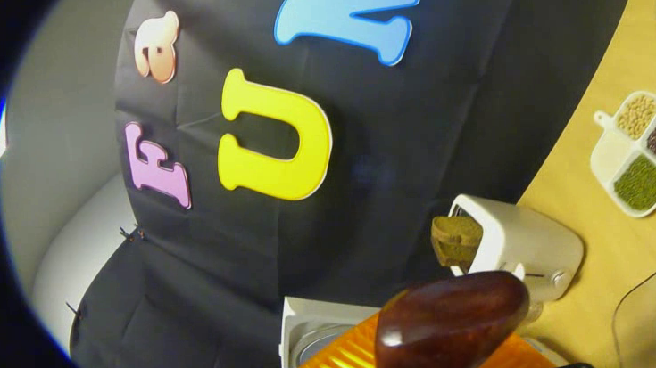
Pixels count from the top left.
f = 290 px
### distance the dark glossy wooden spoon at 445,337 and the surface at 259,333
Options: 0.486 m | 1.863 m | 1.190 m | 0.761 m
1.190 m

### Please tell me whether the surface at 394,83 or the dark glossy wooden spoon at 445,337 is farther from the camera.
Options: the surface at 394,83 | the dark glossy wooden spoon at 445,337
the surface at 394,83

### Nearer to camera: the surface at 476,99, or the surface at 237,305?
Options: the surface at 237,305 | the surface at 476,99
the surface at 476,99

### camera to the surface at 554,155 distance pls
Options: 0.414 m | 0.212 m | 0.808 m | 1.576 m
0.414 m

### how far away is the surface at 259,333 from the camera in this shot
Options: 0.650 m | 1.002 m
1.002 m

### Estimate the camera's range to the surface at 550,131.
Options: 2.000 m | 4.215 m | 0.949 m | 0.450 m
0.450 m

